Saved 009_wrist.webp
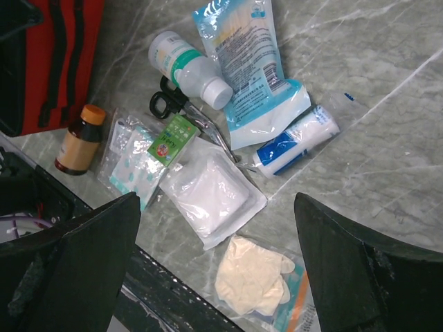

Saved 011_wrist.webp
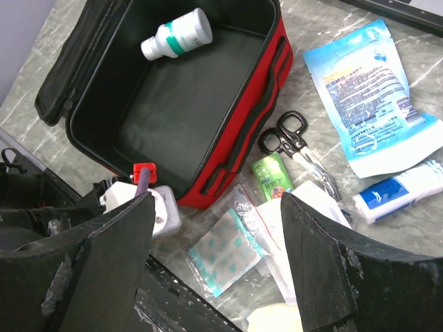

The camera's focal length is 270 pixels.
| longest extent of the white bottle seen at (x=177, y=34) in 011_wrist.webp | 106mm |
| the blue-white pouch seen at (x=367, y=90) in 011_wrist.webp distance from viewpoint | 299mm |
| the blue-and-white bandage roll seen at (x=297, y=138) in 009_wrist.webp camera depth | 249mm |
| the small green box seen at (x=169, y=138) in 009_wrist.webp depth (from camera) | 317mm |
